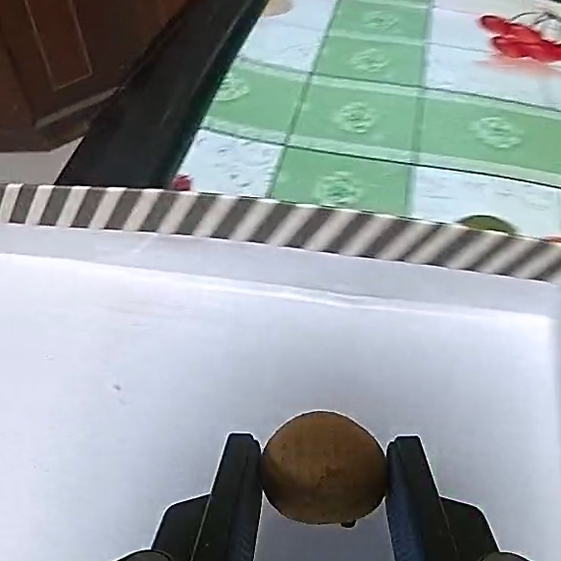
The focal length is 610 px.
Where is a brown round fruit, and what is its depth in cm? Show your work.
Position in the image: (325, 470)
Edge pixels: (322, 524), (326, 411)
Apparent span = sqrt((326 - 322)^2 + (524 - 411)^2) = 113 px
True span ≈ 2.2 cm
Distance from the camera = focal length * true span / apparent span = 610 * 2.2 / 113 = 11.9 cm
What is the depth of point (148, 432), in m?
0.18
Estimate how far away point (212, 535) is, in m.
0.09
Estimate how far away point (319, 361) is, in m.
0.20
